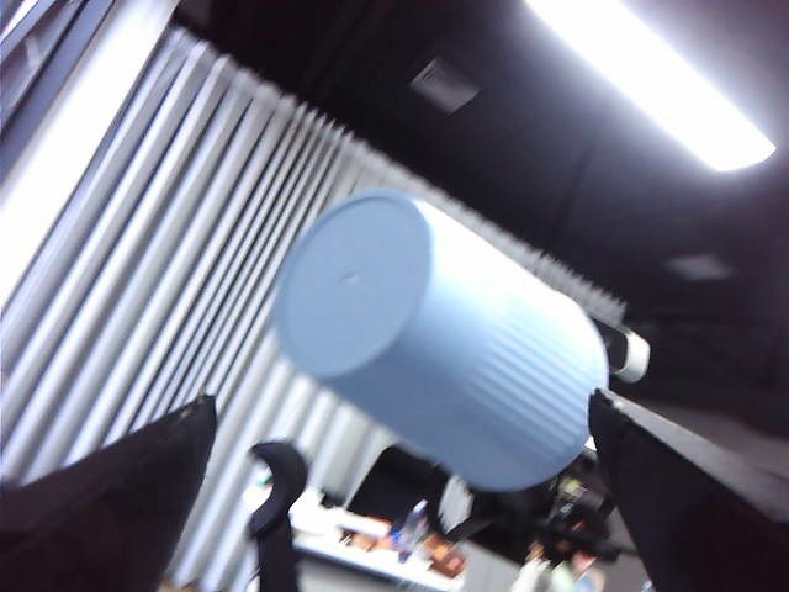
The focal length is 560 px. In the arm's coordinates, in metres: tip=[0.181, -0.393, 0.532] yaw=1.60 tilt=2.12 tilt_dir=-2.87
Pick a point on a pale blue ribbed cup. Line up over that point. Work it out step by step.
Pale blue ribbed cup: pixel (421, 344)
Where the gripper would land: (403, 409)
Gap right in the image ≈ -0.002 m
Gap up in the image ≈ 0.002 m
Image right, in the arm's axes = (cos(yaw), sin(yaw)) = (cos(1.60), sin(1.60)) = (-0.029, 1.000)
Image up, in the arm's axes = (-sin(yaw), cos(yaw)) = (-1.000, -0.029)
Move = gap right × image right + gap up × image up = -0.002 × (-0.029, 1.000) + 0.002 × (-1.000, -0.029) = (-0.002, -0.002) m
Goal = tip + move = (0.181, -0.393) + (-0.002, -0.002) = (0.179, -0.395) m
Length of the move = √((-0.002)² + (-0.002)²) = 0.003 m
Lined up already (within 0.02 m)? 0.003 < 0.02, so yes
